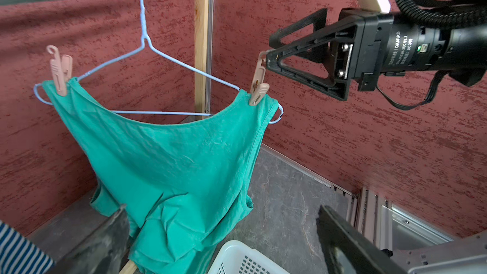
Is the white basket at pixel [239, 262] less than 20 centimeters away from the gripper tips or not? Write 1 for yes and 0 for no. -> 0
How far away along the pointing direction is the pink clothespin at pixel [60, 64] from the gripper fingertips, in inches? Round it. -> Approximately 8 inches.
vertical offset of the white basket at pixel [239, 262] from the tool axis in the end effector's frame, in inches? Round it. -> It's 16 inches down.
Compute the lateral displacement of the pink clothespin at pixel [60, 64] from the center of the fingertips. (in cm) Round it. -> 23 centimeters left, approximately.
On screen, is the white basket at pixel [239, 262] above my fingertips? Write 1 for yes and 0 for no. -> 0.
